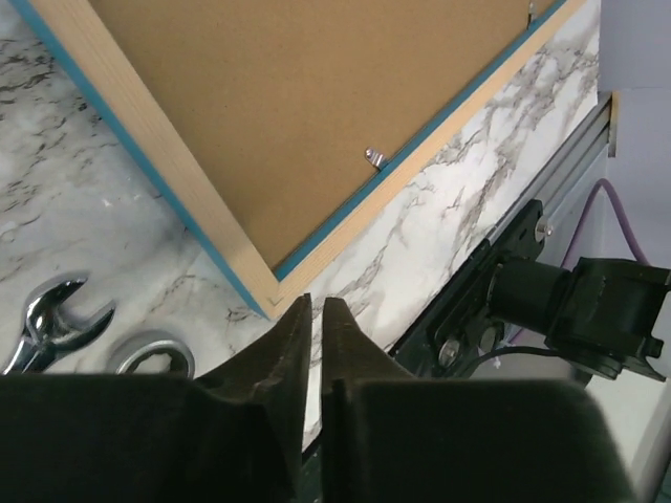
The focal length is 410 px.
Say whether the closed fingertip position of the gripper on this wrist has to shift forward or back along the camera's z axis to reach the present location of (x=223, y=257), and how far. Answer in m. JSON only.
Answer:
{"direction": "forward", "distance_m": 0.027}

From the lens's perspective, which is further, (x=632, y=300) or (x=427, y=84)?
(x=632, y=300)

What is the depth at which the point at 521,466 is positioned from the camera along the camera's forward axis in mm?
31

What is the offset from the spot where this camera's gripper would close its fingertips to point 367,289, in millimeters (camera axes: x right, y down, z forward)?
(26, 4, 131)

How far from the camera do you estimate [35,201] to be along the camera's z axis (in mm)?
142

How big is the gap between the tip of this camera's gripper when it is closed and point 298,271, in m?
0.061

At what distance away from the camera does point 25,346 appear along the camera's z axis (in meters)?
0.150

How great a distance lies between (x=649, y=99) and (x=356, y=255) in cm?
45.4

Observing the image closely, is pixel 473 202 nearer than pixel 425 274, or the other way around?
pixel 425 274

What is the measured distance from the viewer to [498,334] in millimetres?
427

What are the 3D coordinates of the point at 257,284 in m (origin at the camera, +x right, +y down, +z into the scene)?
(-0.038, 0.013, 0.192)

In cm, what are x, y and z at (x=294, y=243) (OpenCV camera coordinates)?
(-2.3, -0.7, 21.3)

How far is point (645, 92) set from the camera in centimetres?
47.7

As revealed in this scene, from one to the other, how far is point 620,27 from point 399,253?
39.7cm

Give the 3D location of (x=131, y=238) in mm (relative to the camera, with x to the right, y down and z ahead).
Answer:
(-85, -7, 167)

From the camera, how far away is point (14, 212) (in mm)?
139

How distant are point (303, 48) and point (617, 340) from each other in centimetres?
28.2

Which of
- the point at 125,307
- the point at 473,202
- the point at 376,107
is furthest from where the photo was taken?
the point at 473,202

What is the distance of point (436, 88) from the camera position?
0.258 metres

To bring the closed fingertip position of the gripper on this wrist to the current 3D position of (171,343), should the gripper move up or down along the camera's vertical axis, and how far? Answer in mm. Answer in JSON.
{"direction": "down", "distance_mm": 19}

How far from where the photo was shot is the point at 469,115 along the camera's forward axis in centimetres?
27.4

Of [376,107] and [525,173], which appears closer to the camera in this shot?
[376,107]

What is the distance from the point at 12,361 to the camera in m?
0.149

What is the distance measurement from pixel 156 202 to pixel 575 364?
0.324 m

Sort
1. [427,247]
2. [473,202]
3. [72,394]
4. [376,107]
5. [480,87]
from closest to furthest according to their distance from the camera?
[72,394] → [376,107] → [480,87] → [427,247] → [473,202]

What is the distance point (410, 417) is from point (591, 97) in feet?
1.836

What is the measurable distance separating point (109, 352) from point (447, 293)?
26.8cm
